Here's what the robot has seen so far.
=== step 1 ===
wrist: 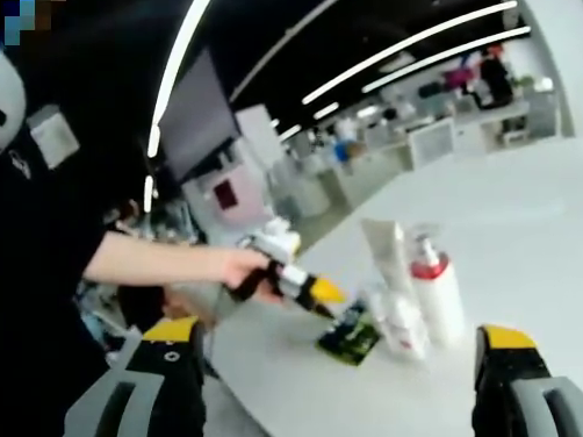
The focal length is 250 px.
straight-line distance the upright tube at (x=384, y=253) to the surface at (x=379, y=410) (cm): 19.5
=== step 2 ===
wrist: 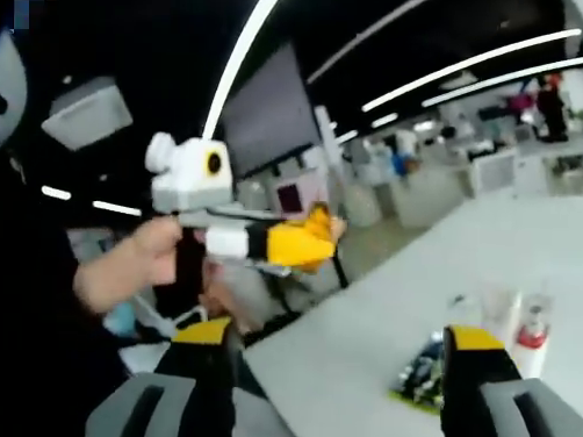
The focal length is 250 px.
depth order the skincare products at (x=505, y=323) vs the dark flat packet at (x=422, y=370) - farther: dark flat packet
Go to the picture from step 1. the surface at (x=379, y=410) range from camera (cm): 20.9
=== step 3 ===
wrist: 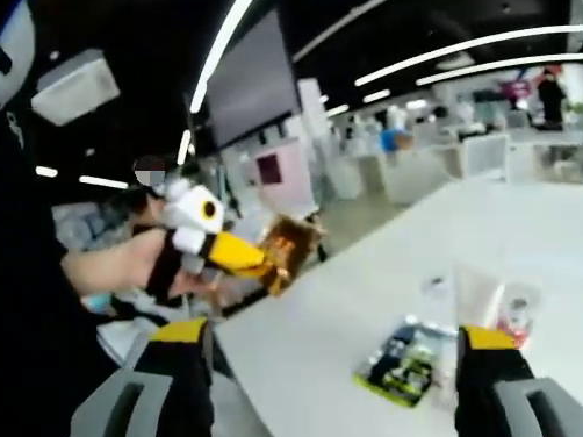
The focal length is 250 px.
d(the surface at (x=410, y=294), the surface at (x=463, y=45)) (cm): 481.7
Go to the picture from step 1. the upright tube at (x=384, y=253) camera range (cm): 26.7
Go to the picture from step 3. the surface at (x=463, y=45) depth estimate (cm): 274.6
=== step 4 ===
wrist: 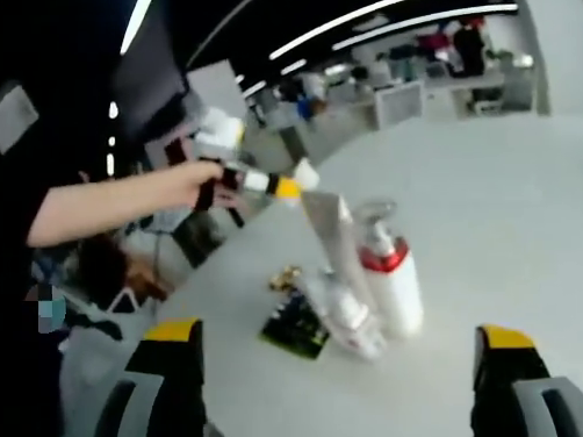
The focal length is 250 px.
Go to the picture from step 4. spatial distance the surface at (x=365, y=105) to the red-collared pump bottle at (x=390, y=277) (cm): 251.9
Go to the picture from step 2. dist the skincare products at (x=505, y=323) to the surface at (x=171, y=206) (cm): 35.9
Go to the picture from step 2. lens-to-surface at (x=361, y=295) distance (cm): 64.2
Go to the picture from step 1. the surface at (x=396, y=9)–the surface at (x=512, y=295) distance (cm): 400.3
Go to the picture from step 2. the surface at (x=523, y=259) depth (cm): 40.6
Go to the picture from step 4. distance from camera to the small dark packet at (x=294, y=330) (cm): 32.3
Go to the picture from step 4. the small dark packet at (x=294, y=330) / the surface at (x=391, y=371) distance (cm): 15.0
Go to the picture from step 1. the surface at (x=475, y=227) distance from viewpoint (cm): 42.4
